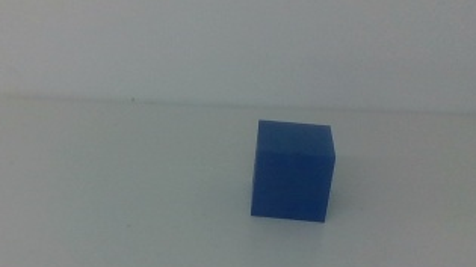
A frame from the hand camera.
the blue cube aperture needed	0.050 metres
